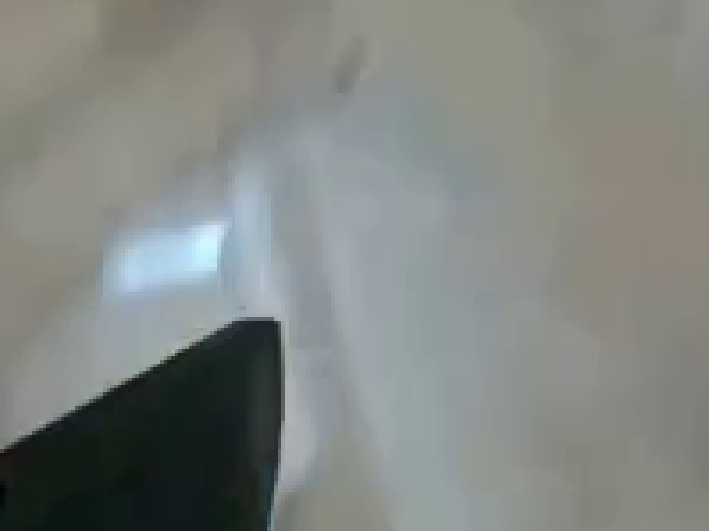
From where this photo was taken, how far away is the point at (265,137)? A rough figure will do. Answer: 25 centimetres.
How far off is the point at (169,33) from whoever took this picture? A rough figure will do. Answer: 25 centimetres.
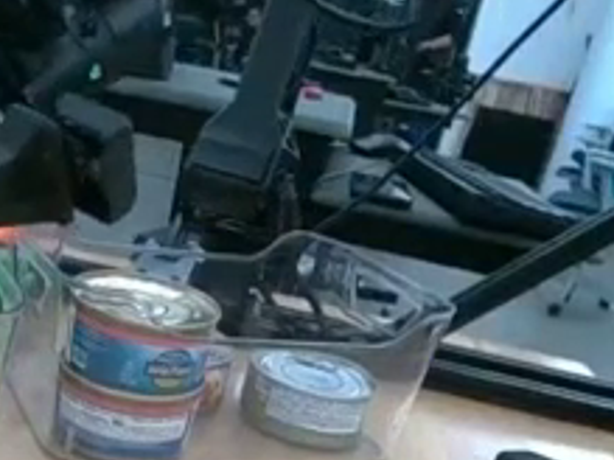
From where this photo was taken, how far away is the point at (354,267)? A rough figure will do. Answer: 67 centimetres.
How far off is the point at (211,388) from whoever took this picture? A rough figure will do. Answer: 51 centimetres.
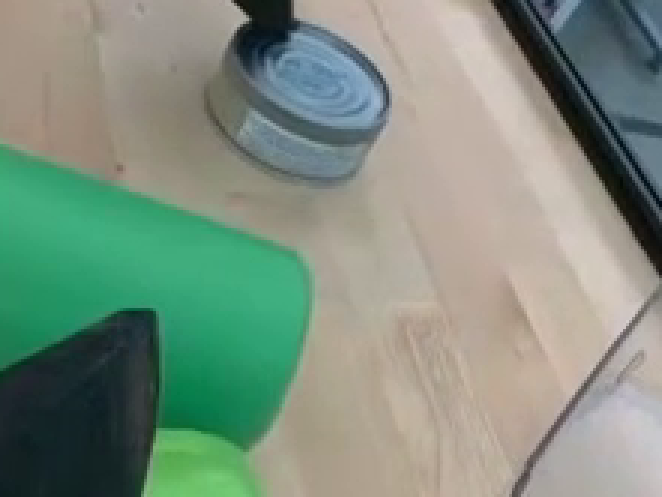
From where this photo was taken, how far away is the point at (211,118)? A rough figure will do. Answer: 46 centimetres.
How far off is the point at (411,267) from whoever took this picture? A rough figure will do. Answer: 45 centimetres.
